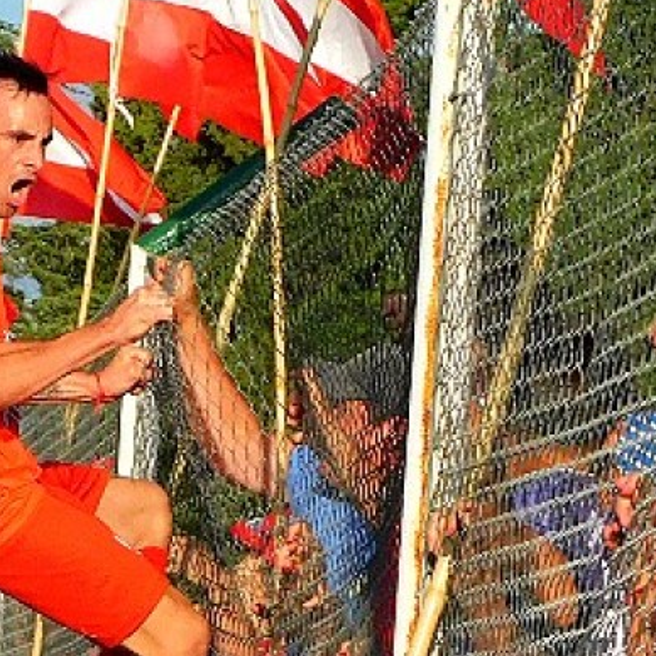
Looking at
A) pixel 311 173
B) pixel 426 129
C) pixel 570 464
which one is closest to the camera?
pixel 570 464

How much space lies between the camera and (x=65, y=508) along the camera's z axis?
7036mm

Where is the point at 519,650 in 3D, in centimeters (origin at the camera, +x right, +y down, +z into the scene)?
(27, 46, 453)

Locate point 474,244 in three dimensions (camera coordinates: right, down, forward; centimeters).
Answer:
(22, -13, 484)

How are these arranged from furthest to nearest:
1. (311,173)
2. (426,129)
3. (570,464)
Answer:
(311,173), (426,129), (570,464)

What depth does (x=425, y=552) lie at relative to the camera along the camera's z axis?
4.94m

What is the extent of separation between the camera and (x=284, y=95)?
985cm

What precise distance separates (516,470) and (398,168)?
3.38ft

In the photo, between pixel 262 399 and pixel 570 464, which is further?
pixel 262 399

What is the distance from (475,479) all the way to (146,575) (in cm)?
233

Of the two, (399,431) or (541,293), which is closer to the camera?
(541,293)

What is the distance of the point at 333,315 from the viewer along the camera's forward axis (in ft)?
19.7

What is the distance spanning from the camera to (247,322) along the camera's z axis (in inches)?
273

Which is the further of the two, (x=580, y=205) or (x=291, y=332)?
(x=291, y=332)

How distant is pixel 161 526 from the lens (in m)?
7.37

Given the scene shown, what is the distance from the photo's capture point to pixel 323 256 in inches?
242

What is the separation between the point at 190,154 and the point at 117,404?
67.6 ft

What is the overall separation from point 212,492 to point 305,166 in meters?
1.05

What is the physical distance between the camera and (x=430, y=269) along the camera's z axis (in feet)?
16.3

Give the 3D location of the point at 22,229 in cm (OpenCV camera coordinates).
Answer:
(-381, -123, 3941)

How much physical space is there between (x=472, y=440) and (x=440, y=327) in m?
0.23

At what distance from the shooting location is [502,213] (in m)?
4.75

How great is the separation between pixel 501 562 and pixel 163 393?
3059 mm
